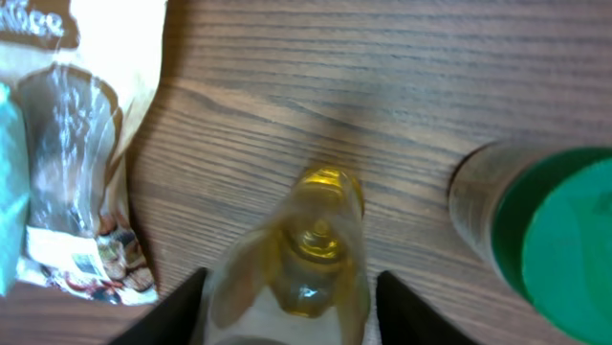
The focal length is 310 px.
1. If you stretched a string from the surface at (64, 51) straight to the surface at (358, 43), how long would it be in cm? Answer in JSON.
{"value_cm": 16}
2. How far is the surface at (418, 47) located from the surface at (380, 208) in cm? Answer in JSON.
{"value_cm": 10}
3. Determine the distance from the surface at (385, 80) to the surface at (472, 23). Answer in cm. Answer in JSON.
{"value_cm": 5}
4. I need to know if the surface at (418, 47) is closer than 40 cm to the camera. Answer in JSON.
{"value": true}
